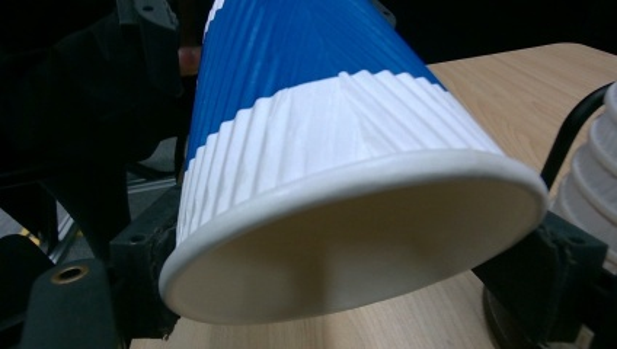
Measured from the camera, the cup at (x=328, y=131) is 4.6cm away.
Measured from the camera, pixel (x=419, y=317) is 19.0cm away.
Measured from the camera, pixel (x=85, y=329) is 4.9cm away.
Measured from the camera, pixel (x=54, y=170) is 35.0cm away.
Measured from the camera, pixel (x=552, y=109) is 35.4cm away.
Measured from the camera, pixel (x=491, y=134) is 33.1cm away.
